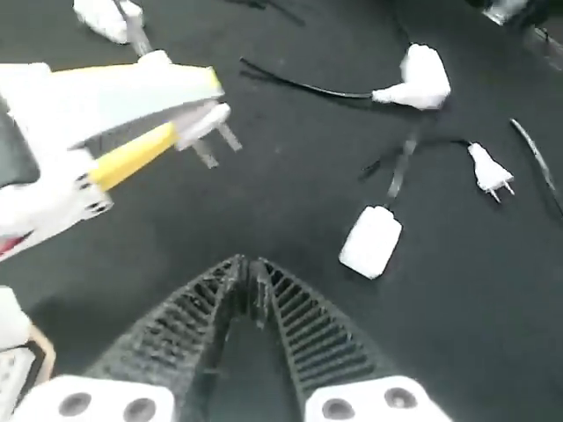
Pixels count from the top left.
Work out whether point (219, 149) or point (49, 156) is the more distant one. Answer in a sentence. Of the two, point (219, 149) and point (49, 156), the farther is point (219, 149).
In this photo, does point (141, 150) lie less than 0.28 meters from the point the shot was taken from? Answer yes or no. Yes.
Am I right that point (316, 185) is closer to the camera than point (214, 111), or not? Answer yes or no. No.
In this picture, how far from the camera is point (376, 62)? Answer in a sentence. Relative to the camera, point (376, 62) sits at a depth of 0.383 meters.
What's the 3D distance point (214, 111) to point (376, 62)? Answer in a sentence. The Euclidean distance from point (214, 111) to point (376, 62) measures 0.271 meters.
Please tell me the depth of point (387, 304) as seen from the camera. Answer in a sentence. In camera coordinates, point (387, 304) has a depth of 0.314 meters.
